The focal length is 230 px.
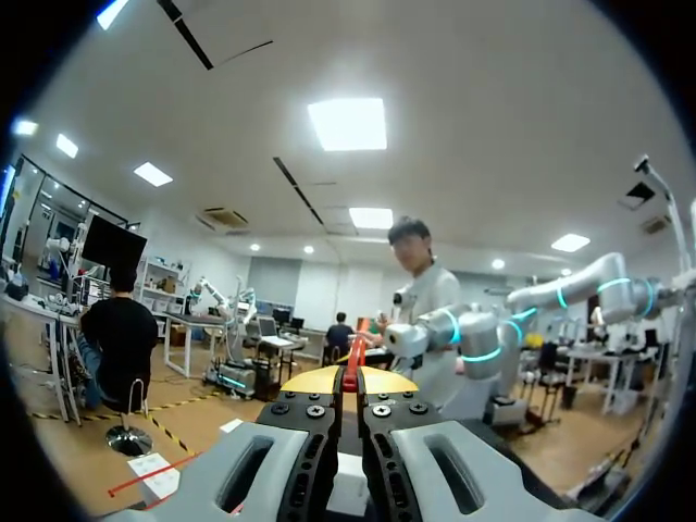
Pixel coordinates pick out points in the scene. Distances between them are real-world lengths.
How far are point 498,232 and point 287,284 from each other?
482.5 centimetres

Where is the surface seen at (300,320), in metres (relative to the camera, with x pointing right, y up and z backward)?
(-1.258, -1.232, -5.342)

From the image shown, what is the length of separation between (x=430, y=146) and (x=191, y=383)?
3666mm

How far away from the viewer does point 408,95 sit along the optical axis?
4.242 feet

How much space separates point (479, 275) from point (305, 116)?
4995 mm

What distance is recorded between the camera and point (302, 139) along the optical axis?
1.884 m

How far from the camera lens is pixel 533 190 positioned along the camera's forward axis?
201.3cm

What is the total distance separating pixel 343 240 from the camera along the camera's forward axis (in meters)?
4.261

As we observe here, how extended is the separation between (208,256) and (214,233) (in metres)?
0.686

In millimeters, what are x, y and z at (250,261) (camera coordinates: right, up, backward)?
(-2899, 209, -6075)

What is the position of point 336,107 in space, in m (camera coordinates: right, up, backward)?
(-0.122, 1.193, -1.391)

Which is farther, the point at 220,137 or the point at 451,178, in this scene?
the point at 451,178

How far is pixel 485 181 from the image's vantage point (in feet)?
6.925

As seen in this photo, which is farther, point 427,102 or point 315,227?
point 315,227

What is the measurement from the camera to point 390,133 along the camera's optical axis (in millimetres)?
1732

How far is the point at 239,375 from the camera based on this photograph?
218.3cm

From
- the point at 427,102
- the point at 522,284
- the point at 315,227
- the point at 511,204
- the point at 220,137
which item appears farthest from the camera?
the point at 522,284

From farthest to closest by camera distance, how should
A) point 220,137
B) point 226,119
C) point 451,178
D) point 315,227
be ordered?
point 315,227 > point 451,178 > point 220,137 > point 226,119

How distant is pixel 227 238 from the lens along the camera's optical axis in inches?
183.16

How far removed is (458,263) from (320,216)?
3.132m

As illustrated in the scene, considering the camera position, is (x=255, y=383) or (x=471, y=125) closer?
(x=471, y=125)

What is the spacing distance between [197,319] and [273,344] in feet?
4.748

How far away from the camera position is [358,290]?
530.6 centimetres
